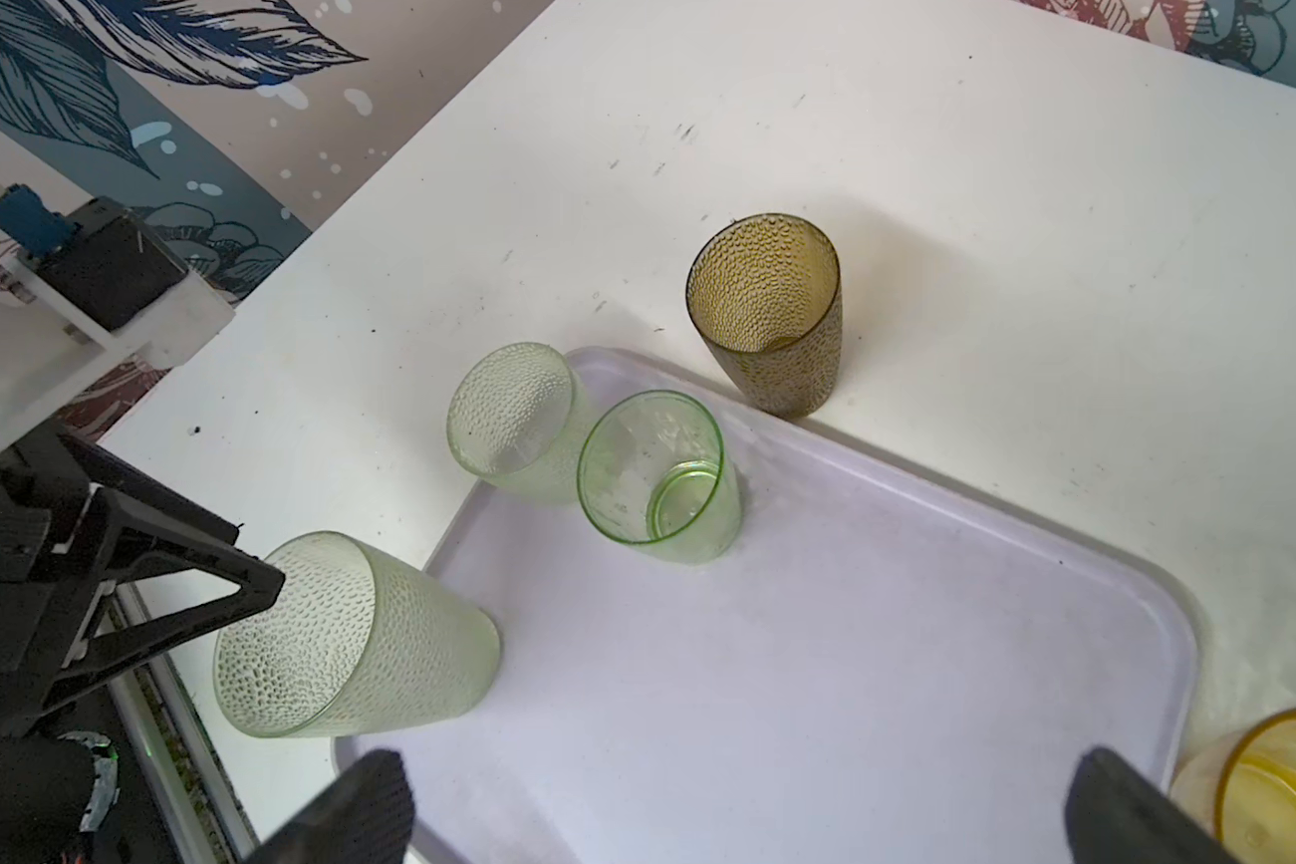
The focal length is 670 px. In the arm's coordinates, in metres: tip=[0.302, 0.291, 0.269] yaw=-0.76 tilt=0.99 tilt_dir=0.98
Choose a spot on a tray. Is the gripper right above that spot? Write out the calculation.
Tray: pixel (745, 792)
Going straight down, the gripper lands at: (866, 788)
Gap right in the picture ≈ -0.057 m
Gap up in the picture ≈ -0.002 m
Picture right, in the arm's axes = (cos(yaw), sin(yaw)) = (cos(-0.76), sin(-0.76)) = (0.725, -0.689)
Picture up, in the arm's axes = (-sin(yaw), cos(yaw)) = (0.689, 0.725)
Move = gap right × picture right + gap up × picture up = -0.057 × (0.725, -0.689) + (-0.002) × (0.689, 0.725) = (-0.043, 0.038) m
Target = tip + move = (0.302, 0.291) + (-0.043, 0.038) = (0.259, 0.329) m
Length of the move = √((-0.043)² + 0.038²) = 0.057 m
Lined up (within 0.02 m)? 0.057 ≥ 0.02, so no
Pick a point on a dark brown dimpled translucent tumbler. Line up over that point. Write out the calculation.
Dark brown dimpled translucent tumbler: pixel (765, 277)
Going straight down, the gripper lands at: (866, 788)
Gap right in the picture ≈ -0.029 m
Gap up in the picture ≈ 0.236 m
Picture right, in the arm's axes = (cos(yaw), sin(yaw)) = (cos(-0.76), sin(-0.76)) = (0.725, -0.689)
Picture up, in the arm's axes = (-sin(yaw), cos(yaw)) = (0.689, 0.725)
Move = gap right × picture right + gap up × picture up = -0.029 × (0.725, -0.689) + 0.236 × (0.689, 0.725) = (0.142, 0.191) m
Target = tip + move = (0.302, 0.291) + (0.142, 0.191) = (0.444, 0.482) m
Length of the move = √(0.142² + 0.191²) = 0.238 m
Lined up to begin with (within 0.02 m)? 0.238 ≥ 0.02, so no
